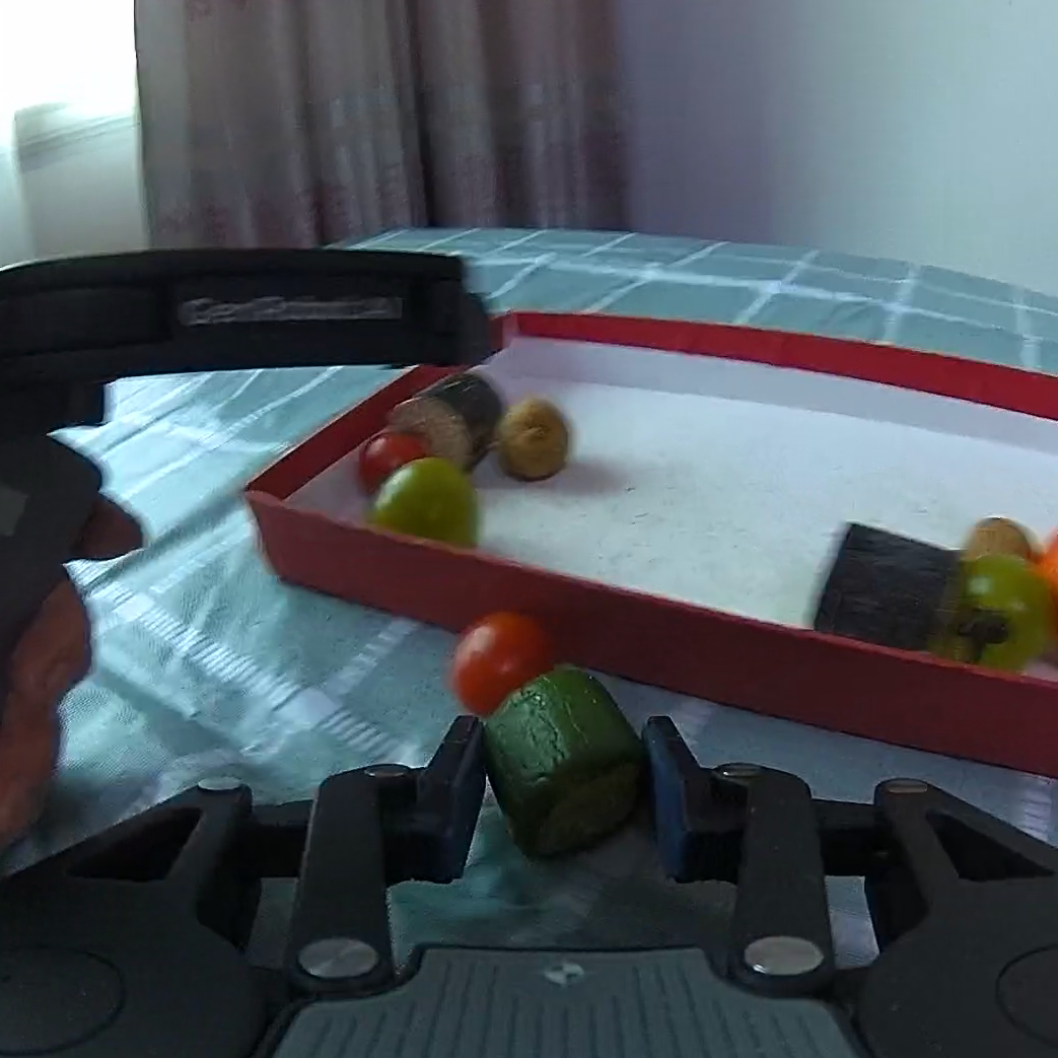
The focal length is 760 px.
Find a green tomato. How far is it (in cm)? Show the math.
Location: (431, 502)
Endpoints: (380, 487), (478, 507)
Size in pixels = √((478 - 380)² + (507 - 487)²) = 100 px
Actual size ≈ 3.1 cm
Depth = focal length · actual size / size in pixels = 760 · 3.1 / 100 = 23.6 cm
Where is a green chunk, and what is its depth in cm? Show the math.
Location: (567, 763)
Endpoints: (498, 800), (628, 722)
Size in pixels = √((628 - 498)² + (800 - 722)²) = 152 px
Actual size ≈ 2.6 cm
Depth = focal length · actual size / size in pixels = 760 · 2.6 / 152 = 13.0 cm
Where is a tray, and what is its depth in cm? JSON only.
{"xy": [674, 557], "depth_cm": 23.8}
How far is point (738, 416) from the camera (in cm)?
31.7
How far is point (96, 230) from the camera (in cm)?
79.3
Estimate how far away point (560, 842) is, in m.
0.14
